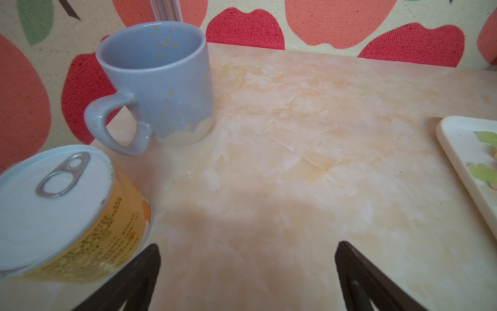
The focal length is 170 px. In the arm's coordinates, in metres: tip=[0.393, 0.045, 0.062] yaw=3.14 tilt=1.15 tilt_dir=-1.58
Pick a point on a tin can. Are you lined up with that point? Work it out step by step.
Tin can: pixel (67, 216)
Going straight down, the gripper lands at: (244, 266)
Offset right in the picture ≈ -0.102 m
Offset up in the picture ≈ 0.015 m
Picture right, in the arm's axes = (cos(yaw), sin(yaw)) = (cos(3.14), sin(3.14)) = (-1.000, 0.002)
Picture up, in the arm's axes = (-sin(yaw), cos(yaw)) = (-0.002, -1.000)
Move = offset right × picture right + offset up × picture up = -0.102 × (-1.000, 0.002) + 0.015 × (-0.002, -1.000) = (0.102, -0.015) m
New position = tip + move = (0.393, 0.045) + (0.102, -0.015) = (0.495, 0.030) m
Length of the move = √(0.102² + (-0.015)²) = 0.103 m
Lined up (within 0.02 m)? 0.103 ≥ 0.02, so no
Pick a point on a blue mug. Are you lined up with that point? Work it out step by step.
Blue mug: pixel (156, 80)
Going straight down, the gripper lands at: (244, 266)
Offset right in the picture ≈ -0.068 m
Offset up in the picture ≈ 0.102 m
Picture right, in the arm's axes = (cos(yaw), sin(yaw)) = (cos(3.14), sin(3.14)) = (-1.000, 0.002)
Picture up, in the arm's axes = (-sin(yaw), cos(yaw)) = (-0.002, -1.000)
Move = offset right × picture right + offset up × picture up = -0.068 × (-1.000, 0.002) + 0.102 × (-0.002, -1.000) = (0.068, -0.102) m
New position = tip + move = (0.393, 0.045) + (0.068, -0.102) = (0.461, -0.057) m
Length of the move = √(0.068² + (-0.102)²) = 0.123 m
Lined up (within 0.02 m)? 0.123 ≥ 0.02, so no
